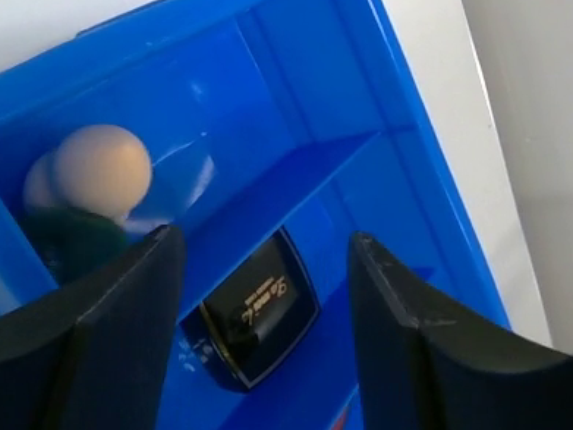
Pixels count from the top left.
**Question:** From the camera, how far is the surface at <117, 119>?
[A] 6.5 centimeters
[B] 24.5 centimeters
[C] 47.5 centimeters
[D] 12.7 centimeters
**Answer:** B

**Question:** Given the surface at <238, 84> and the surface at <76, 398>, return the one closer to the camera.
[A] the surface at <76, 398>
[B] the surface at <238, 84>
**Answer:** A

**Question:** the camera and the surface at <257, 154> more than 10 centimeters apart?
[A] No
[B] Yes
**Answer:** B

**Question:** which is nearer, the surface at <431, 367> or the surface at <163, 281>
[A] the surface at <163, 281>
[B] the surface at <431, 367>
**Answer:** B

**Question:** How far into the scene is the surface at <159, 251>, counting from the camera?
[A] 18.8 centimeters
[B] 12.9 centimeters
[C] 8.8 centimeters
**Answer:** B

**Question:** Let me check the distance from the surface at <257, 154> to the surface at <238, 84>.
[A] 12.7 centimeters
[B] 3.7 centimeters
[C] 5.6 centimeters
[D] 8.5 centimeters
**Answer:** B

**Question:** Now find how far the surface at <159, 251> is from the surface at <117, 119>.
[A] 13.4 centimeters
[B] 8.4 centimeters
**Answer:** A

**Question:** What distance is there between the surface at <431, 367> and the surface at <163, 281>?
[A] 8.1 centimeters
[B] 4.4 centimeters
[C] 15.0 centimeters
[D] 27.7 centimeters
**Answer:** A

